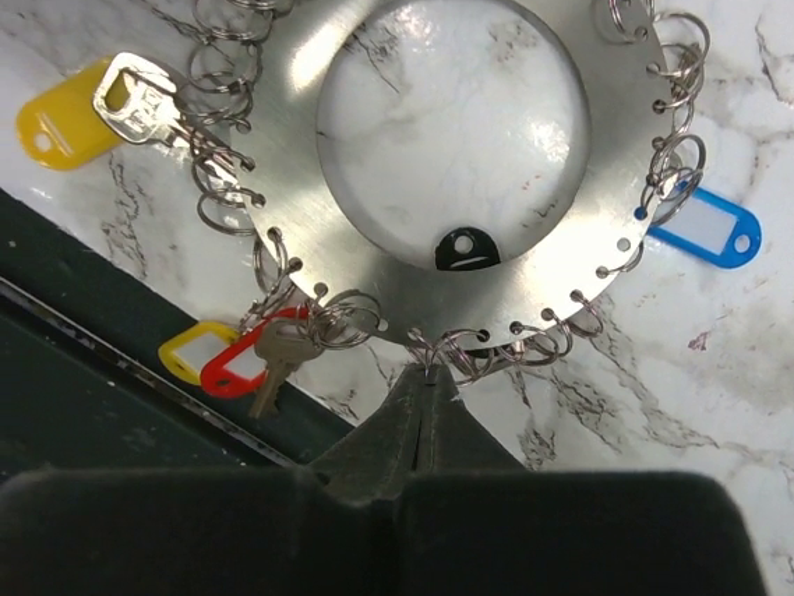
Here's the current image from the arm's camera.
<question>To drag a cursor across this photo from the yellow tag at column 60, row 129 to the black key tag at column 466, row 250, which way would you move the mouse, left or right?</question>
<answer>right</answer>
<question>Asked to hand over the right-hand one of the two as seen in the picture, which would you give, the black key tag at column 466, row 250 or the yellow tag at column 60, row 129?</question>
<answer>the black key tag</answer>
